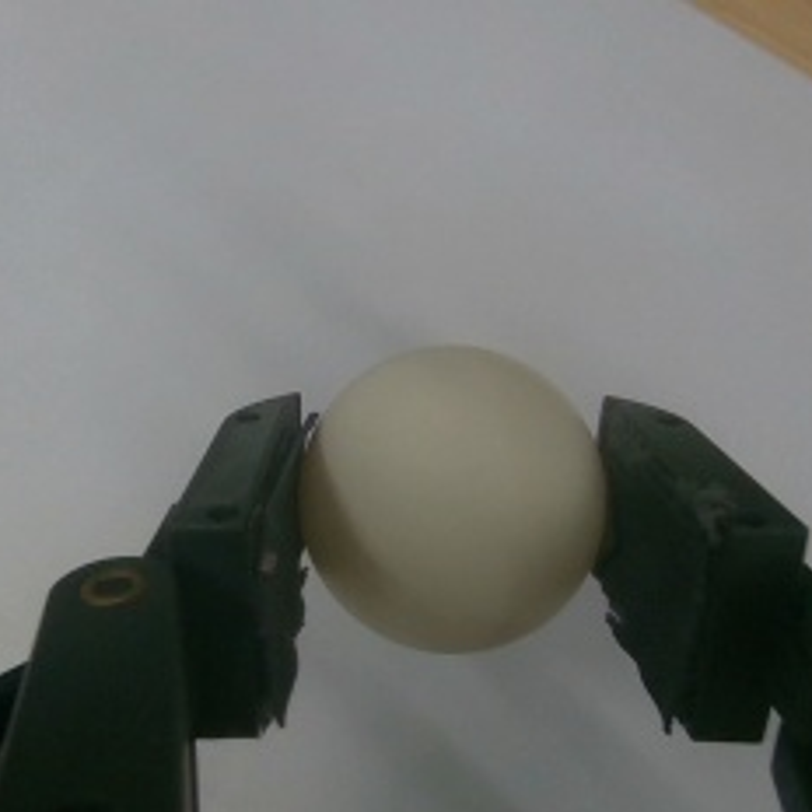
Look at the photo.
please estimate depth for the cream-white round plastic ball
Give it in inches. No need to be exact.
Answer: 3 inches
